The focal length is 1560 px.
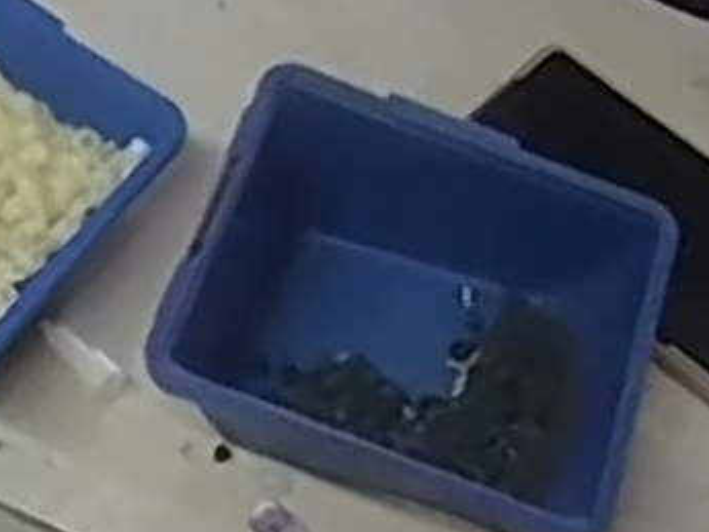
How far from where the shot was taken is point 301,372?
502 millimetres

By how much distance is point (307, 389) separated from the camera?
0.496 meters

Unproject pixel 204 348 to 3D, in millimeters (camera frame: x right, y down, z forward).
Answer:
(-48, 26, 500)

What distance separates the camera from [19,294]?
1.593ft

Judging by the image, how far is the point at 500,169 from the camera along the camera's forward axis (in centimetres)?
49.3

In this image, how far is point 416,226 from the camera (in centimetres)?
52.0

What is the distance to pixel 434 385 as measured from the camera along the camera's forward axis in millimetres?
502

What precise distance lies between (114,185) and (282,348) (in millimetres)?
76

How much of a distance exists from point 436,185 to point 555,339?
0.064 m

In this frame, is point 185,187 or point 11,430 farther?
point 185,187

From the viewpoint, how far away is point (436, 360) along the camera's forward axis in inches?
19.96

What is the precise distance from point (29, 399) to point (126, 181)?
0.077 m

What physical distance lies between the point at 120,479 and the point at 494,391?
121 millimetres

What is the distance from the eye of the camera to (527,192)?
495 mm

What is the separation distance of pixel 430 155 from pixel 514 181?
0.028m

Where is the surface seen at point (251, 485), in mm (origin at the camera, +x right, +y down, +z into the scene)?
(-32, 68, 485)

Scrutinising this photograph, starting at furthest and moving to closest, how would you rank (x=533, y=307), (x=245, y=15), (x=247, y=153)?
1. (x=245, y=15)
2. (x=533, y=307)
3. (x=247, y=153)

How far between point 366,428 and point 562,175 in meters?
0.100

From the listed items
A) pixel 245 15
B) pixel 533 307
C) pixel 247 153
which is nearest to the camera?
pixel 247 153

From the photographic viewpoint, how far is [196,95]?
0.558 m

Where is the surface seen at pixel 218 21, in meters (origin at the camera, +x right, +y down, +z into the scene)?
(-0.051, -0.091, 0.581)

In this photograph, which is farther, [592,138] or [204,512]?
[592,138]
